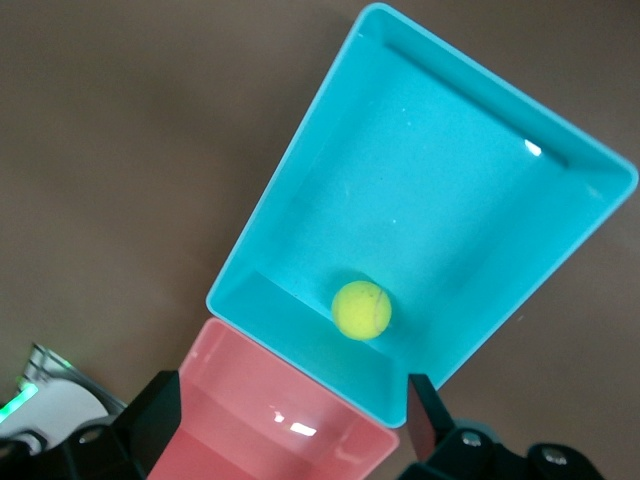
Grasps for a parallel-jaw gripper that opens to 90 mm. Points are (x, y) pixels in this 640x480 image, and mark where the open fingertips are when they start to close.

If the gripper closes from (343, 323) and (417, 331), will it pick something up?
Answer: No

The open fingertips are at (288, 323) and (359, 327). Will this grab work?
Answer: No

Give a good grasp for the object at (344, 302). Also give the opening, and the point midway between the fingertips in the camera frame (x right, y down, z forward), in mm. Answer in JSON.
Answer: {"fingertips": [[324, 297], [399, 316]], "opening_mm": 87, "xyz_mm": [44, 74, 439]}

